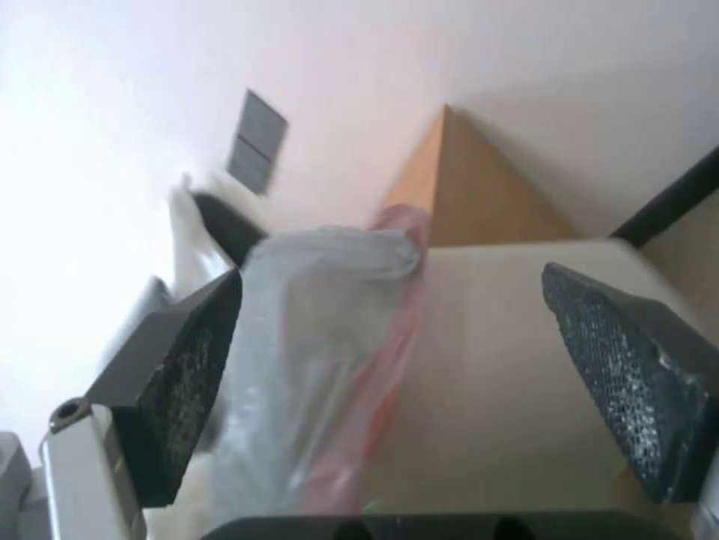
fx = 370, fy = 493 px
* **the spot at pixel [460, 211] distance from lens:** 51.4cm
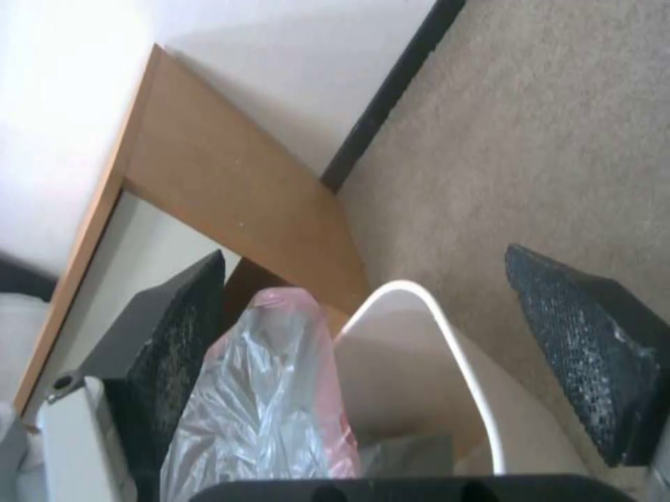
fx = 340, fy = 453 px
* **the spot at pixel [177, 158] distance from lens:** 44.9cm
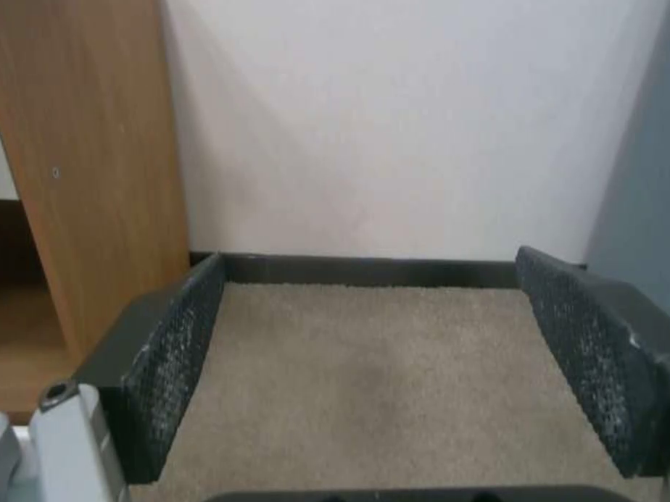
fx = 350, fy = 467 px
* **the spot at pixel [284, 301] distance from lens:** 72.0cm
